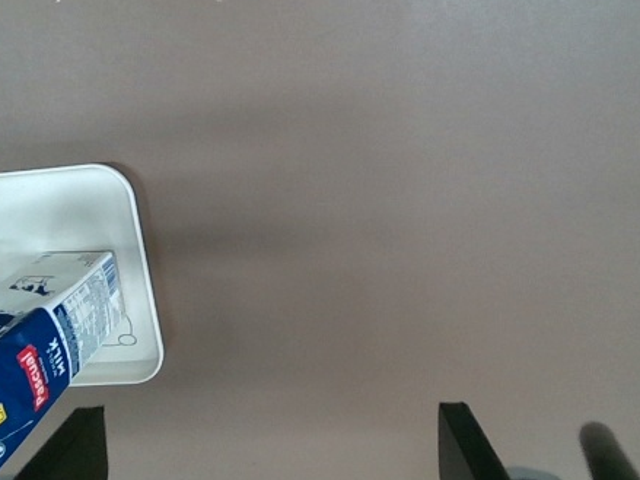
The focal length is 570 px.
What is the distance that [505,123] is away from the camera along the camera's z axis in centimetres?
46.2

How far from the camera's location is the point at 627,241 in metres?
0.486

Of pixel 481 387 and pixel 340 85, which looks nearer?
pixel 340 85

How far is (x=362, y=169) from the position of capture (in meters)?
0.484

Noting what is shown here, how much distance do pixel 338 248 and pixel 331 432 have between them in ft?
0.634

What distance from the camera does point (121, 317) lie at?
535mm

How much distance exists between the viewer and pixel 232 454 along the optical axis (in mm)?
588

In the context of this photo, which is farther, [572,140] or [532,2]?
[572,140]

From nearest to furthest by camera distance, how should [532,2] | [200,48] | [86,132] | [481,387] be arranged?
1. [532,2]
2. [200,48]
3. [86,132]
4. [481,387]

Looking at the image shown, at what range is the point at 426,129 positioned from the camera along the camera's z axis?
1.537 feet

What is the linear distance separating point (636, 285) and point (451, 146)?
0.673 feet

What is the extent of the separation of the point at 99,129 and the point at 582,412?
1.688 ft

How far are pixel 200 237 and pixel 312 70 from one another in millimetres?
180

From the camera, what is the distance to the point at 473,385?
1.775 ft

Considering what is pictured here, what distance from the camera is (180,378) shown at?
0.564 m

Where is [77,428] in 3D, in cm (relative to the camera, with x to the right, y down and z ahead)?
(-5.8, 4.5, 13.7)

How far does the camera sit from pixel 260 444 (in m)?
0.581

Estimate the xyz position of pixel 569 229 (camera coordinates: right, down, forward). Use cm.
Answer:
(21.4, -0.9, 48.6)

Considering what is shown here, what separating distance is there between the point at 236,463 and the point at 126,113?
366mm

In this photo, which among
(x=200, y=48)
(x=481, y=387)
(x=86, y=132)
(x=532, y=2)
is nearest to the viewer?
(x=532, y=2)

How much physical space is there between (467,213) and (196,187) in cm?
23.9

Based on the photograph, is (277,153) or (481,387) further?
(481,387)

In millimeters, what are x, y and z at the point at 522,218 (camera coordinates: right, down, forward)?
(174, -19, 486)
